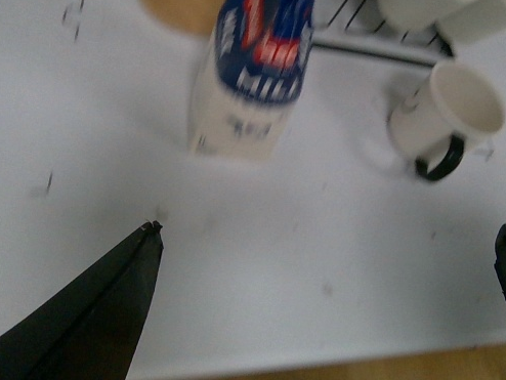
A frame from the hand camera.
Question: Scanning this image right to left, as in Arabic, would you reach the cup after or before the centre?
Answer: Before.

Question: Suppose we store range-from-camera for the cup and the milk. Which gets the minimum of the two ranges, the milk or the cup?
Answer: The milk.

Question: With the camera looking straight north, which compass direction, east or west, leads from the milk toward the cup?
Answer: East.

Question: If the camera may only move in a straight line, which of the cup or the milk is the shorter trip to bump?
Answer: The milk.

